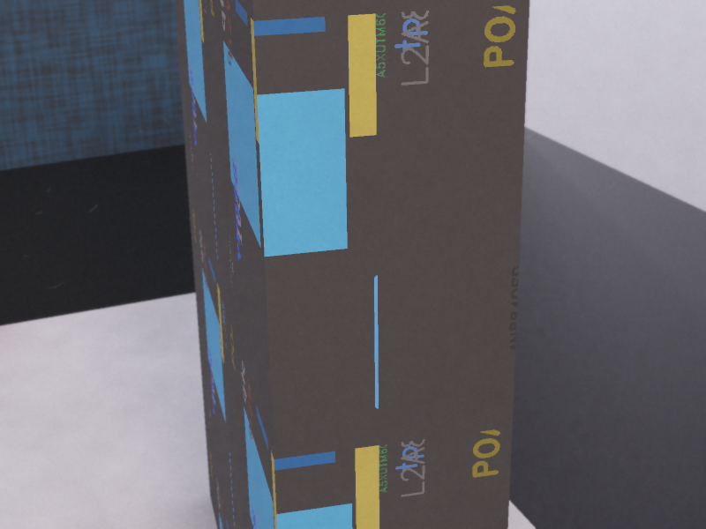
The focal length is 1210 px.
Please determine how far apart the point at (345, 526) and the point at (633, 225) are. Measure in centimetres. Digits only. Answer: 52.8
Please determine how far apart the point at (532, 18) and the point at (484, 416) are. Measure in centimetres. Digits only. Answer: 251.5
Please determine how far apart the point at (206, 149) and the point at (376, 328) are. Measure in centimetres. Digits only. Answer: 11.5
Estimate how far from the lens the point at (532, 18) is. Measure in centimetres. Digits only. Answer: 270.2
In this image, which is closer: the point at (224, 176) or the point at (376, 328)? Answer: point at (376, 328)
